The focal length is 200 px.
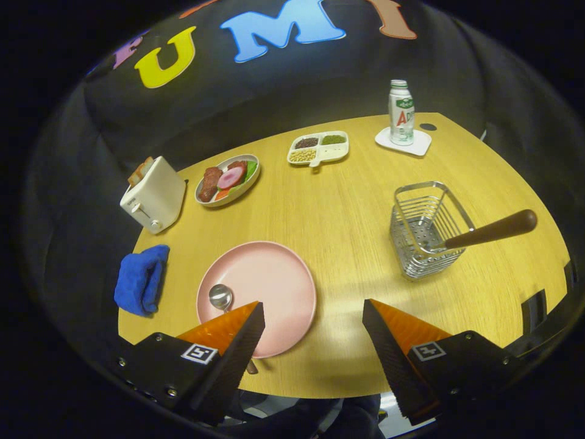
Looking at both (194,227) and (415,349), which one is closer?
(415,349)

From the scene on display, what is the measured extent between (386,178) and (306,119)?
0.466 m

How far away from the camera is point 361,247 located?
11.16 inches

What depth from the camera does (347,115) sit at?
635 millimetres

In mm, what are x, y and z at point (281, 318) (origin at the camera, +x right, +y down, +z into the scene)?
(-18, 152, 239)

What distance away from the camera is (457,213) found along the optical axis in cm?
25.9

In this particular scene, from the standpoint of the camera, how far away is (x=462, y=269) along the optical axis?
198 millimetres

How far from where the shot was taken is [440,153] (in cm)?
37.6

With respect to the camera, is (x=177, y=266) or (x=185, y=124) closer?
(x=177, y=266)

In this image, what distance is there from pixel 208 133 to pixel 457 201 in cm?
84.6

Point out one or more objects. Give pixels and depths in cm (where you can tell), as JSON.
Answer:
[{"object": "spoon", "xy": [220, 297], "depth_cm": 27.7}, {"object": "cloth", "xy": [141, 279]}, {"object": "holder", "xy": [421, 235], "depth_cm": 25.2}, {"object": "toaster", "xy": [153, 195], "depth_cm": 41.6}, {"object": "handle", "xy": [493, 230]}, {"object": "plate", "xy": [277, 286], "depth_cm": 27.5}]

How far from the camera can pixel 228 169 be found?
54.6 cm

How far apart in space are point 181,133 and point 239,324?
2.905 ft

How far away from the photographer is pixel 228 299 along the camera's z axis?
10.89 inches

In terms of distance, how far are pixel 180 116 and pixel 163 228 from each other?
0.538 metres

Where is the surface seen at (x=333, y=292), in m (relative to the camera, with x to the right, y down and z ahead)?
(0.053, 0.114, 0.250)

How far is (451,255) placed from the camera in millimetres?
160

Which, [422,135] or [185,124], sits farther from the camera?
[185,124]
